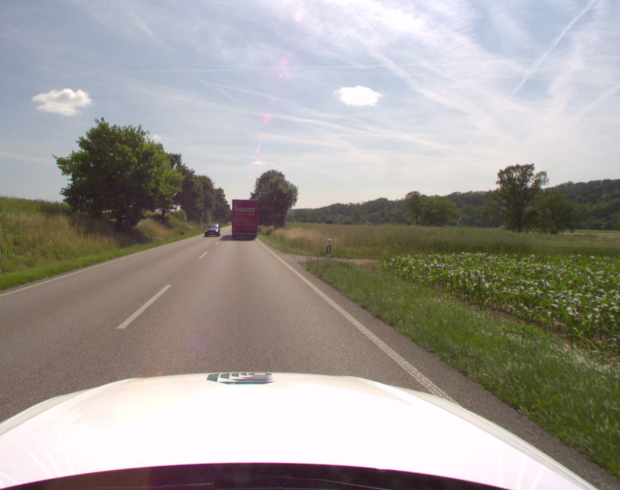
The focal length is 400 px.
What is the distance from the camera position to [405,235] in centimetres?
2488

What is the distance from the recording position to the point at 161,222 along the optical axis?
2052 inches

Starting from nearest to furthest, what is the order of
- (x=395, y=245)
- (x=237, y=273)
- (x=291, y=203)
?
(x=237, y=273) < (x=395, y=245) < (x=291, y=203)

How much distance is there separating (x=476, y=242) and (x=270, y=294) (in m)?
18.8

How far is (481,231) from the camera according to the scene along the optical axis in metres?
26.6

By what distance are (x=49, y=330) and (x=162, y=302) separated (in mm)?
2375

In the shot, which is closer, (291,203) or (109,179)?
(109,179)

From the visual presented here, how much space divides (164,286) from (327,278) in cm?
421

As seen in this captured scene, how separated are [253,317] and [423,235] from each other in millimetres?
20013

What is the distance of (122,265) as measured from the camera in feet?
45.9

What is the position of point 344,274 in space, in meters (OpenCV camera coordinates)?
(0.82, 0.77, 11.20)

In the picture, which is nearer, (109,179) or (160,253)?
(160,253)

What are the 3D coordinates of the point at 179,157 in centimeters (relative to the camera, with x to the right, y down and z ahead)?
(-1860, -1220, 5338)

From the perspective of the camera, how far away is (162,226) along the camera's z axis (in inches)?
1829

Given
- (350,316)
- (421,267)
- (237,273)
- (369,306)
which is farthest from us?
(421,267)

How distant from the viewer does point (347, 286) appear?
365 inches

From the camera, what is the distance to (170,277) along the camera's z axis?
10.9 meters

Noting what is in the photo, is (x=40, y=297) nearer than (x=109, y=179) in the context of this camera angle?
Yes

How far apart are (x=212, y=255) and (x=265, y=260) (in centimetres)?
352

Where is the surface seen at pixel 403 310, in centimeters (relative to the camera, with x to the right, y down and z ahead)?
(141, 102, 691)

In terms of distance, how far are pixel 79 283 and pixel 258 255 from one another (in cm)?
1013

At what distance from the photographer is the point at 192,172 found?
53478 mm

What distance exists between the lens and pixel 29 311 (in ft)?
20.9
